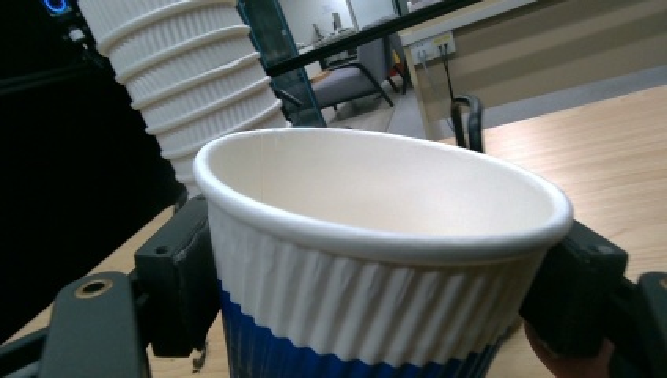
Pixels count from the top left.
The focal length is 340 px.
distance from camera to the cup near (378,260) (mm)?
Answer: 45
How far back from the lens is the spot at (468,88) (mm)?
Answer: 1431
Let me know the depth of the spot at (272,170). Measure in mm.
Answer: 89
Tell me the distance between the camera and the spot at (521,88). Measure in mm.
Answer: 1382
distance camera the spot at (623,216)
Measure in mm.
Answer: 245
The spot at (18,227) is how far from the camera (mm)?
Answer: 946
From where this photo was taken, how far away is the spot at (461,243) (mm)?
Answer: 45
